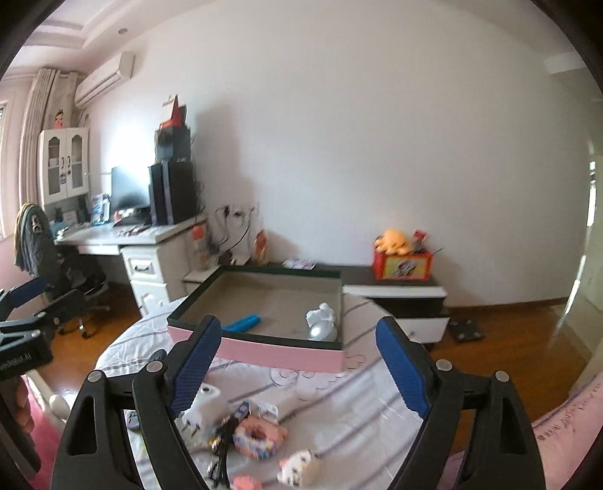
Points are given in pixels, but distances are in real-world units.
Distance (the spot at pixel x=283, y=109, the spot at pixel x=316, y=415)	143.6 centimeters.
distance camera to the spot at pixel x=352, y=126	116.9 centimeters.
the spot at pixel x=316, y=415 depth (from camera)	23.3 centimeters.
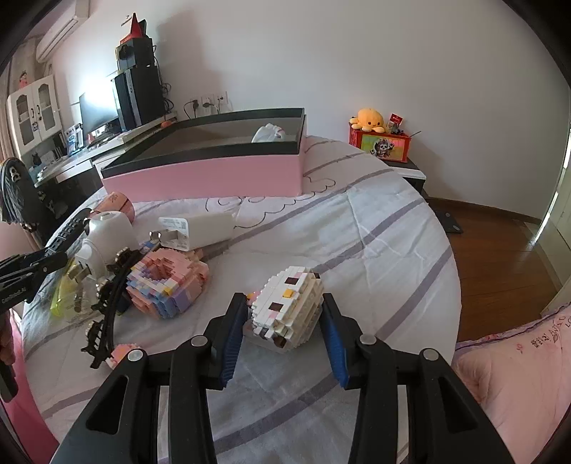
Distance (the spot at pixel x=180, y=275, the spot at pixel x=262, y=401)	8.7 centimeters.
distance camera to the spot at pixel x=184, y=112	113.1 centimeters.
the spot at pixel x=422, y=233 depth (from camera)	16.5 centimeters.
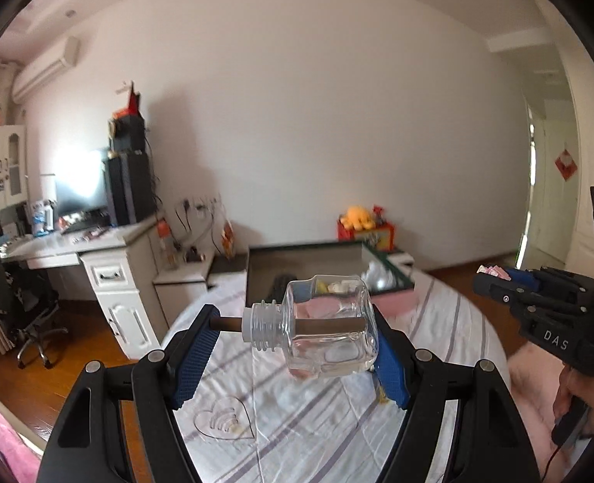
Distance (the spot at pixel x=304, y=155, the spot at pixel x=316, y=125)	20.5 centimeters.
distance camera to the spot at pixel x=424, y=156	151.2 centimeters.
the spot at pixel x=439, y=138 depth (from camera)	148.8 centimeters.
